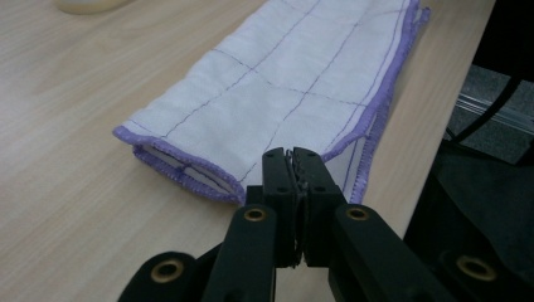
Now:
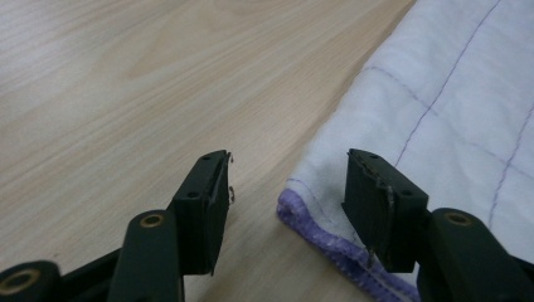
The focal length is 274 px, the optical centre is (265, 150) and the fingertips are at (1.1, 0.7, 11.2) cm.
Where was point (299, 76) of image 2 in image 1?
[170, 73]
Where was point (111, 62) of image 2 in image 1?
[20, 86]
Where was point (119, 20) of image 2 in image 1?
[28, 57]
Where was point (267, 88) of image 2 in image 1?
[144, 85]
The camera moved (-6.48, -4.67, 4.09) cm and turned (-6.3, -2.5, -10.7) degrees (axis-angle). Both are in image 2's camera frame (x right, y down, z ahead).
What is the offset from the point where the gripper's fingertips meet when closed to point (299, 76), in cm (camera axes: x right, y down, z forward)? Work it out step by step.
In image 1: (170, 73)
Lens distortion: small
Without the rotation = (170, 73) rotated by (6.3, 2.5, 10.7) degrees = (199, 25)
Disparity in x = 199 - 299 = -100 px
Pixels from centre = 199 - 265 = -66 px
Depth = (focal length * move right - pixels from centre * move ahead) / disparity = (274 * (-6.48) - (-66) * 4.09) / (-100) = (-1775.52 - (-269.94)) / (-100) = -1505.58 / (-100) = 15.1 cm
Right of the camera = (x - centre x) * depth / focal length = (299 - 265) * 15.1 / 274 = 1.9 cm
Down from the camera = (y - centre y) * depth / focal length = (76 - 150) * 15.1 / 274 = -4.1 cm
Offset = (right, down, depth) - fingertips = (1.9, -4.1, 15.1) - (1.1, 0.7, 11.2) = (0.8, -4.8, 3.9) cm
Between the fingers? no
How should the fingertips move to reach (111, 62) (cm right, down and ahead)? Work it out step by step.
In image 1: (20, 86)
Lens distortion: small
Without the rotation = (20, 86) rotated by (6.3, 2.5, 10.7) degrees = (50, 12)
Disparity in x = 50 - 111 = -61 px
Pixels from centre = 50 - 265 = -215 px
Depth = (focal length * move right - pixels from centre * move ahead) / disparity = (274 * (-6.48) - (-215) * 4.09) / (-61) = (-1775.52 - (-879.35)) / (-61) = -896.17 / (-61) = 14.7 cm
Right of the camera = (x - centre x) * depth / focal length = (111 - 265) * 14.7 / 274 = -8.3 cm
Down from the camera = (y - centre y) * depth / focal length = (62 - 150) * 14.7 / 274 = -4.7 cm
Offset = (right, down, depth) - fingertips = (-8.3, -4.7, 14.7) - (1.1, 0.7, 11.2) = (-9.4, -5.4, 3.5) cm
Between the fingers? no
